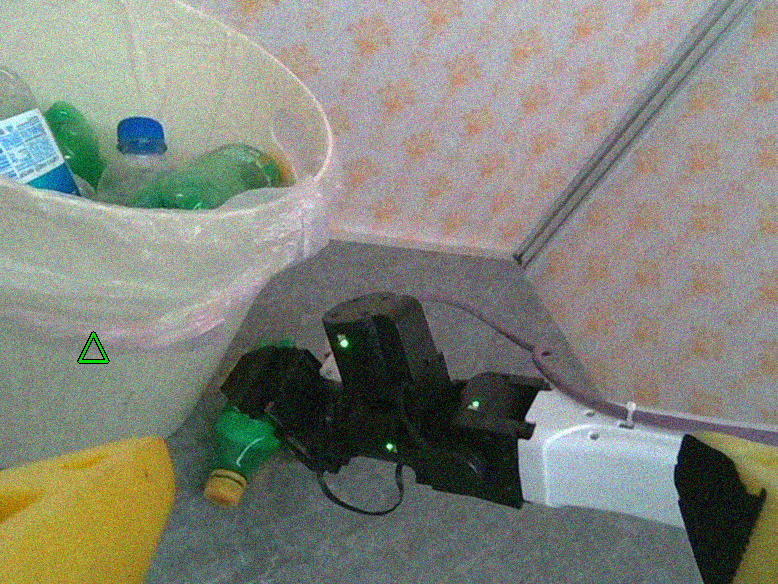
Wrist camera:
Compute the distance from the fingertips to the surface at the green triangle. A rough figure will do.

~26 cm

